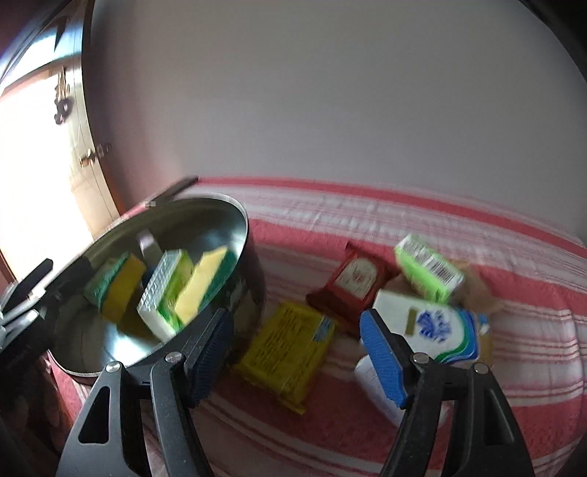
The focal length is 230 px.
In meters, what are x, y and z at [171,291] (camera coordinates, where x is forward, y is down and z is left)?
(0.154, 0.031, 0.095)

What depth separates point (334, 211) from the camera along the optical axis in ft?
1.15

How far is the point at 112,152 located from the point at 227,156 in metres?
0.70

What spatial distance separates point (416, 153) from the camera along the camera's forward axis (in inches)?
14.42

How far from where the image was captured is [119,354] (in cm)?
15.7

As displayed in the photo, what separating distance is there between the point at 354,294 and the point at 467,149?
389mm

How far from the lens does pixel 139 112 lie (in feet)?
1.73

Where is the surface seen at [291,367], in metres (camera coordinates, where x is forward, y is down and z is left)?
(0.136, 0.076, 0.002)

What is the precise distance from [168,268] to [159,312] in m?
0.04

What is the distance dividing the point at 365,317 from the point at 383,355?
0.03m

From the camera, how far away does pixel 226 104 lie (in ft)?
1.44

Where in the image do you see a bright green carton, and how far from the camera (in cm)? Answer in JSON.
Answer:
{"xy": [429, 272], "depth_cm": 15.5}

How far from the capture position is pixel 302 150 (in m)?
0.46

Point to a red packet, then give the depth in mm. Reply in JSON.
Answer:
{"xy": [354, 283], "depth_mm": 187}

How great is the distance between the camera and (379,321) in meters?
0.09

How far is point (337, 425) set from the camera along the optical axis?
117mm

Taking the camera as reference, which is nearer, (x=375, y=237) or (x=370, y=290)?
(x=370, y=290)

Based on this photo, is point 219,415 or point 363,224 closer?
point 219,415

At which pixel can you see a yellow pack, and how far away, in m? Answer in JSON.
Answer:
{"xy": [290, 349], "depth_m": 0.147}

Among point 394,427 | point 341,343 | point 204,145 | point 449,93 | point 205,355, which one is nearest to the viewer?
point 205,355
